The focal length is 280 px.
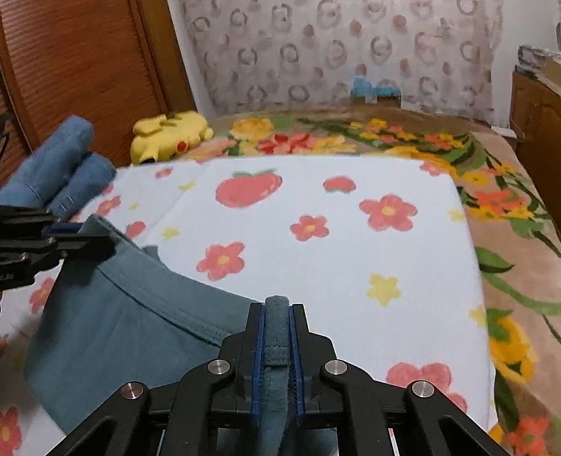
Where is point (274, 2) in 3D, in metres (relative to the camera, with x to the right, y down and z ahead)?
(-0.029, -1.484, 1.455)

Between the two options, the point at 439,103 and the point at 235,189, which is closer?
the point at 235,189

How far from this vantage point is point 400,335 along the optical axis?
0.528 feet

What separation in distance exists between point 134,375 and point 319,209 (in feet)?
0.696

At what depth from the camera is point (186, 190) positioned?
1.143 ft

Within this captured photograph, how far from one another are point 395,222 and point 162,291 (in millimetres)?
199

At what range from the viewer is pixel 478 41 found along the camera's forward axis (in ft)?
3.745

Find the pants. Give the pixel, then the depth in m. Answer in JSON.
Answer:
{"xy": [117, 331], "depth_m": 0.162}

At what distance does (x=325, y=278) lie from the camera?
21.0 centimetres

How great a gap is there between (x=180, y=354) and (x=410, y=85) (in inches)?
76.28

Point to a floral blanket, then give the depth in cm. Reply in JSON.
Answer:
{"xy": [517, 248], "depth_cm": 46.7}

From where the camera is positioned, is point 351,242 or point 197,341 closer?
point 197,341

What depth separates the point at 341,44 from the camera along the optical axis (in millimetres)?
1542

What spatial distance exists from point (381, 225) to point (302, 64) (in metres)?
1.839

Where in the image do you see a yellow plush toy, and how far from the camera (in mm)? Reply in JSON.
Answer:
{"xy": [168, 133], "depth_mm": 1023}

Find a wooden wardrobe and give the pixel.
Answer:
(62, 42)

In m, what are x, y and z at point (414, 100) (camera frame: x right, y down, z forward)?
(0.874, -0.838, 1.595)

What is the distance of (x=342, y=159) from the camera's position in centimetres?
33.9

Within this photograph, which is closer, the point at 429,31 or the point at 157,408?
the point at 157,408

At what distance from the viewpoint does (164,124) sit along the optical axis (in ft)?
3.528

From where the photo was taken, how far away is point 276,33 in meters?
1.607
